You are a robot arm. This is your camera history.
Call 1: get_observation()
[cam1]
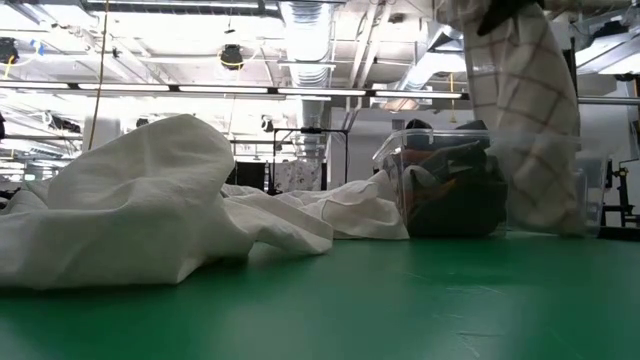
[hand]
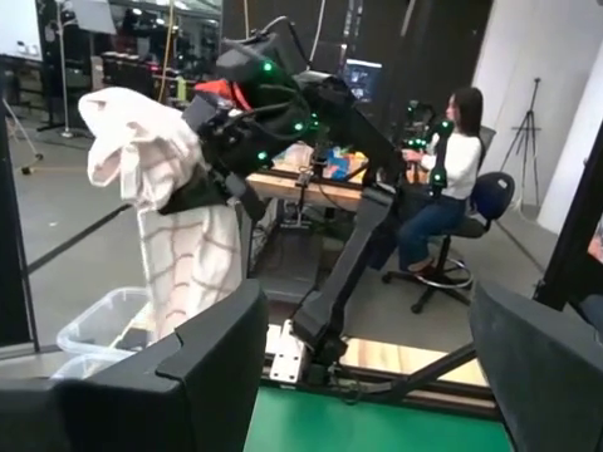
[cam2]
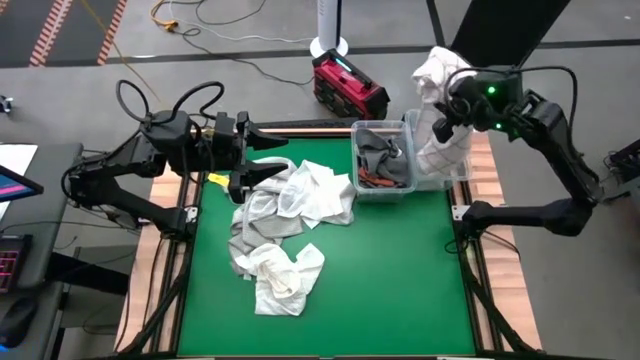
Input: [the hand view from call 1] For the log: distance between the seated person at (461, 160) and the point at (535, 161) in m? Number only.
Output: 2.98
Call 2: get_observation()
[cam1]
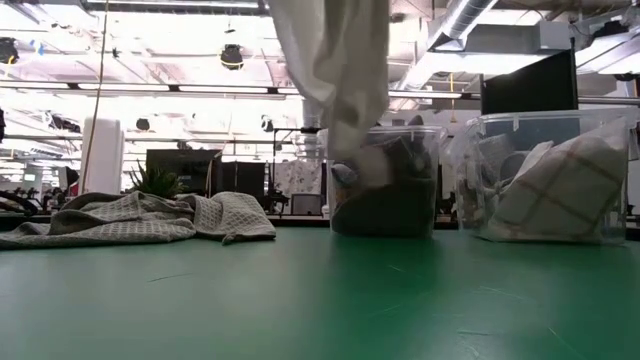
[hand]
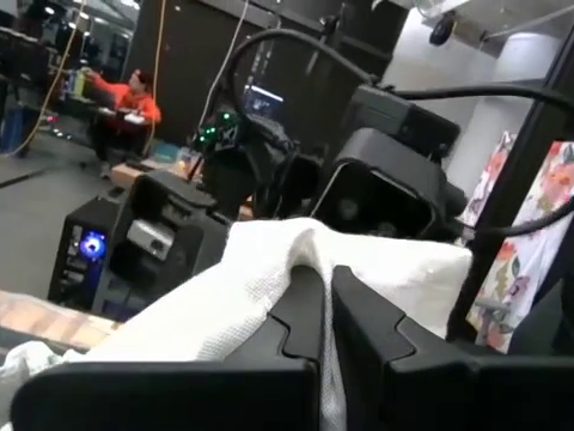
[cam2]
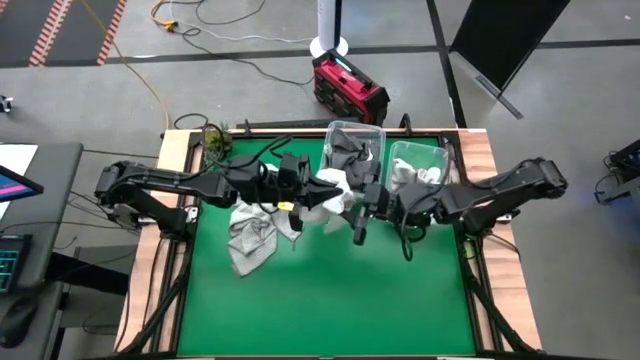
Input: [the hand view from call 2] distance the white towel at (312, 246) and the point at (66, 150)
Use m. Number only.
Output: 4.82
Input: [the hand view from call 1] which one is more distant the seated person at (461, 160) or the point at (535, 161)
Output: point at (535, 161)
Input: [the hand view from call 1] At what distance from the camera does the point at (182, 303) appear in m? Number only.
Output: 0.52
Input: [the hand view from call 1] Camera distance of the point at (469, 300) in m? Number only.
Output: 2.65
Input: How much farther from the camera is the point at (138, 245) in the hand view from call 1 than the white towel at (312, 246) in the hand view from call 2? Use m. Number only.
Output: 2.76
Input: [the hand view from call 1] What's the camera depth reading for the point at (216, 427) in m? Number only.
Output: 0.07
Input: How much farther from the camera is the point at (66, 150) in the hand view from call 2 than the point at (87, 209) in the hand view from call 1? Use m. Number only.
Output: 0.91
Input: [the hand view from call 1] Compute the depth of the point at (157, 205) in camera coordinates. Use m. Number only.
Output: 0.47
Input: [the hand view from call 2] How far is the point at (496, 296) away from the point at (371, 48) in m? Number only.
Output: 3.39
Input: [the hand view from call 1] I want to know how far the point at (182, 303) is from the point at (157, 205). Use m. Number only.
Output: 0.13
